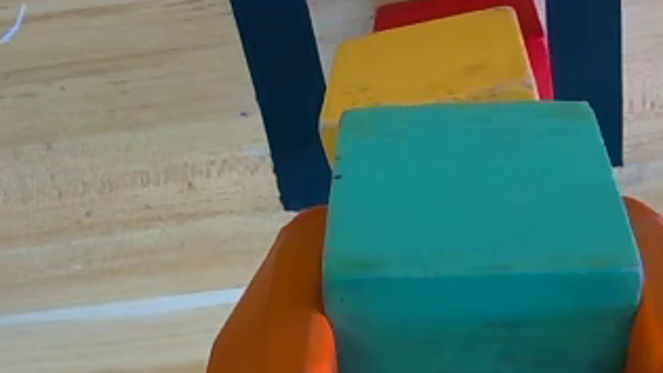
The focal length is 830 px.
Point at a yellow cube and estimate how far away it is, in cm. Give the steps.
Position in the image: (468, 57)
Endpoints: (324, 105), (522, 46)
Apparent span = √((522 - 324)² + (105 - 46)²) = 207 px
True span ≈ 3.8 cm
Distance from the camera = focal length · true span / apparent span = 830 · 3.8 / 207 = 15.2 cm
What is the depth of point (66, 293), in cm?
26.9
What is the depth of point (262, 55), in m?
0.226
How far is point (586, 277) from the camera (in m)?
0.106
